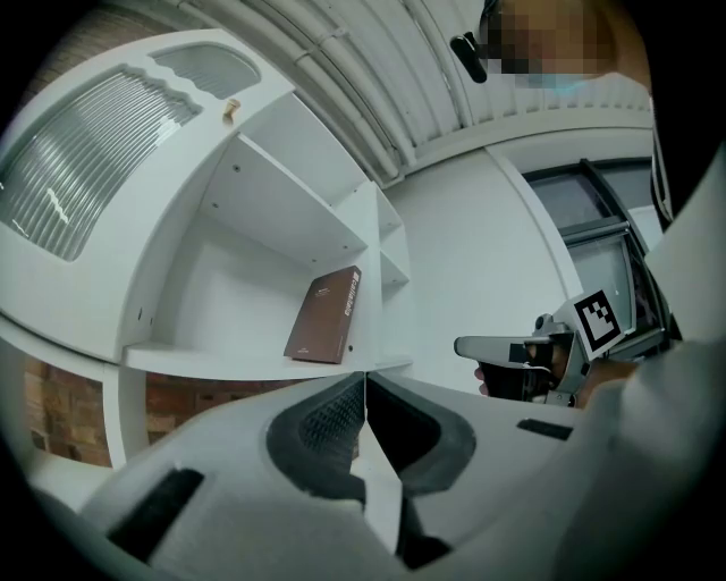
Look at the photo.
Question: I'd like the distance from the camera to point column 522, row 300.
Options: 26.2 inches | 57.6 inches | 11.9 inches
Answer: 26.2 inches

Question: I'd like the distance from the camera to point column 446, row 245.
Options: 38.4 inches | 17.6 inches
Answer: 38.4 inches

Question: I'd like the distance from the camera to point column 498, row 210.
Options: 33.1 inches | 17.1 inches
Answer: 33.1 inches

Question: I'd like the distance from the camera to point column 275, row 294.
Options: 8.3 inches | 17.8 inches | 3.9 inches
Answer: 17.8 inches

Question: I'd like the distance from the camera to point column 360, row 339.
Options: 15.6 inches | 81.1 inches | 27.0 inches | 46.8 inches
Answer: 15.6 inches

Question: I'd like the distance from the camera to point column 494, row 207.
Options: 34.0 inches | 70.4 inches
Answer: 34.0 inches

